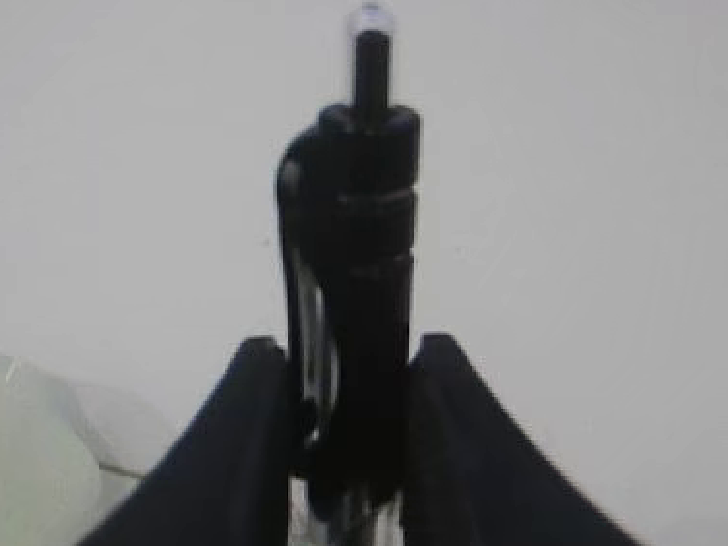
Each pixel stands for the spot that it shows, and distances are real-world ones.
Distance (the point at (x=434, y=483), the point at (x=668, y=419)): 41 cm.
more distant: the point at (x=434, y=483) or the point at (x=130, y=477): The point at (x=130, y=477).
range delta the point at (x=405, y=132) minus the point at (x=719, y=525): -33 cm.
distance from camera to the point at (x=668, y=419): 48 cm.
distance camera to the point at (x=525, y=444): 9 cm.
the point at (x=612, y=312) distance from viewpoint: 53 cm.
